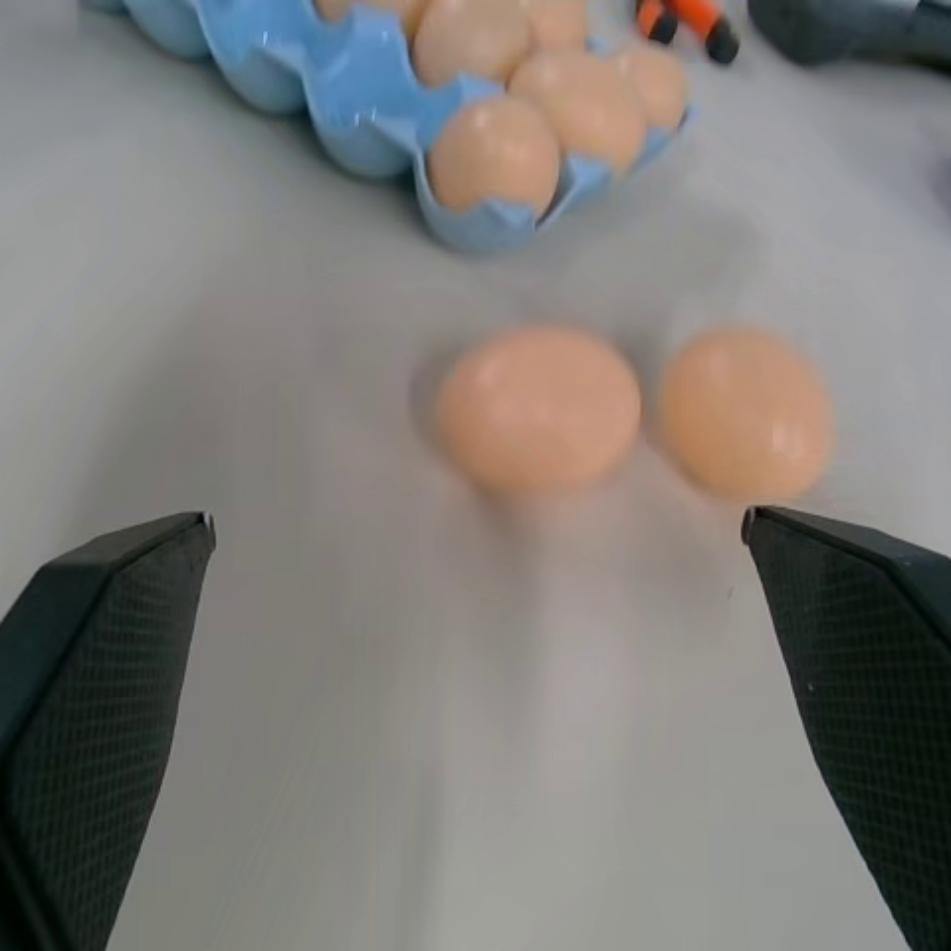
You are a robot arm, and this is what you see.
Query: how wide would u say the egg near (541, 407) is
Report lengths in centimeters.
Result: Roughly 5.4 centimetres.
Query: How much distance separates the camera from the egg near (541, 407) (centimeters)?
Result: Roughly 19.5 centimetres.
